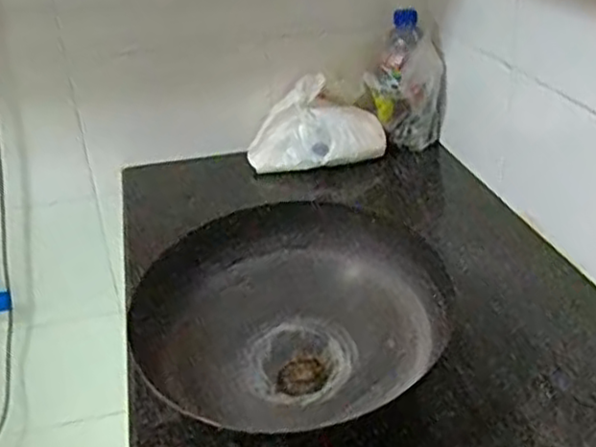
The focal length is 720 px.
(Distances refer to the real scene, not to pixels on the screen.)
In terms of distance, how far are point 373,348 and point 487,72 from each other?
0.555 meters

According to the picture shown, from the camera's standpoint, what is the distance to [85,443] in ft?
5.038

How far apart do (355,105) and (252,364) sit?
582 millimetres

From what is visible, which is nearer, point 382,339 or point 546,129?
point 382,339

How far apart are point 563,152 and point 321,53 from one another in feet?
2.005

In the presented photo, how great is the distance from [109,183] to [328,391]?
73.8cm

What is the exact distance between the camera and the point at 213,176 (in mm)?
1208

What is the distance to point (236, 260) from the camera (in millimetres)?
817

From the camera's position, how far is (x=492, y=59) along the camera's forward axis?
1.098 m

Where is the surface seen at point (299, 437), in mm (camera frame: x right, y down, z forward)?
(2, 177, 592)

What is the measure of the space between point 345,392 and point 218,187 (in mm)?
552

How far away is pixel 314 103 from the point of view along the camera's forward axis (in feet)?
3.870

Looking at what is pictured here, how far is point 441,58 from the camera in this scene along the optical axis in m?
1.153

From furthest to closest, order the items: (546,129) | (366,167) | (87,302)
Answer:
(87,302), (366,167), (546,129)

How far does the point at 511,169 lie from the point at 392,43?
0.927ft

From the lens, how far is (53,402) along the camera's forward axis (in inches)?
58.95

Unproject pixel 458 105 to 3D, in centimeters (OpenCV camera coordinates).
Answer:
(26.5, -19.6, 118.0)

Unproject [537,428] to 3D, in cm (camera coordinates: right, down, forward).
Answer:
(22.5, 19.2, 66.5)

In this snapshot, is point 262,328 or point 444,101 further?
point 444,101

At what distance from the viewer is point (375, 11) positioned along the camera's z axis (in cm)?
148.8

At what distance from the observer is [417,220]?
125.8 cm

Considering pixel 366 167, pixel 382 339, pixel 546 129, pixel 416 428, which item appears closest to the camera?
pixel 416 428

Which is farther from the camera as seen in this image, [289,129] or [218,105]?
[218,105]
